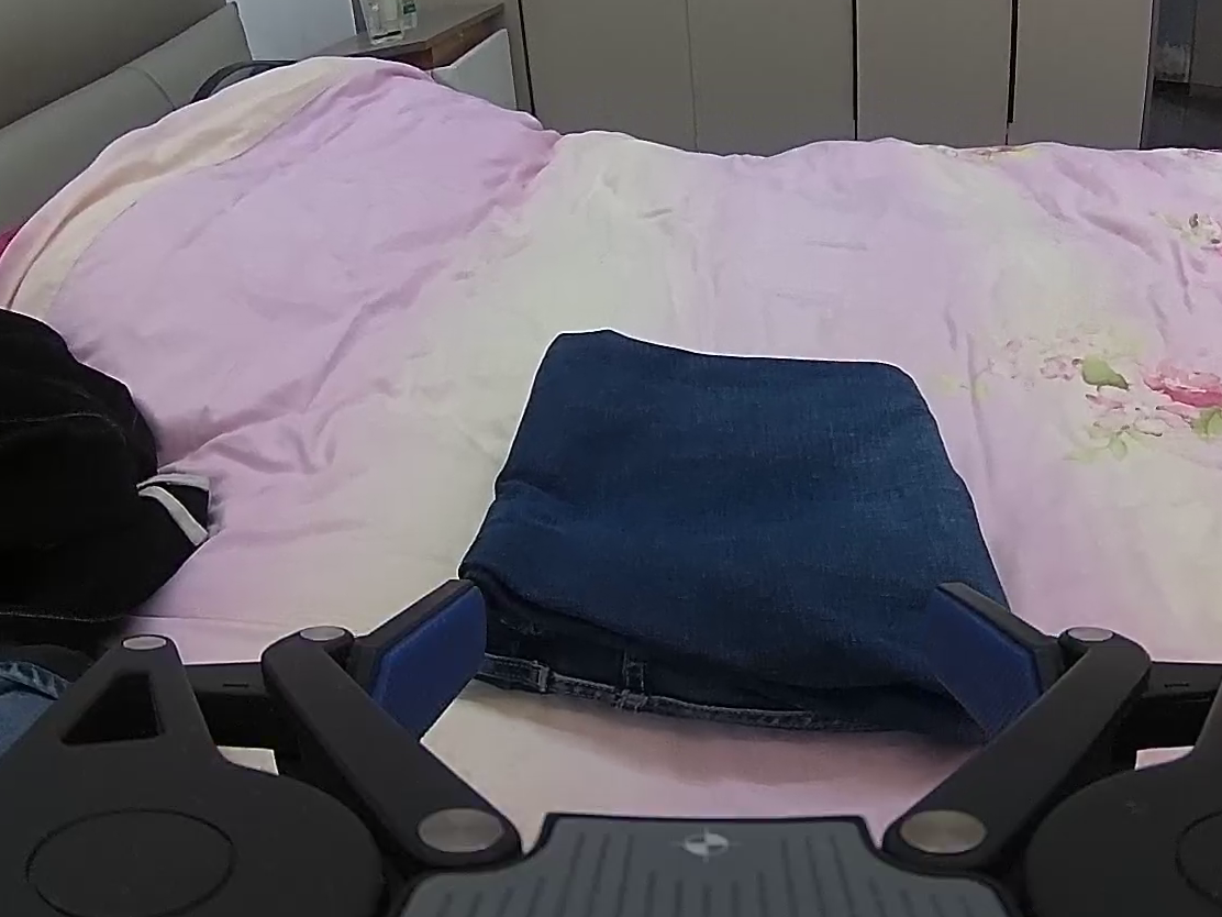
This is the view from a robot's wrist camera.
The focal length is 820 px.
* **bed position in the image:** (810, 277)
* **pants (x, y):** (733, 521)
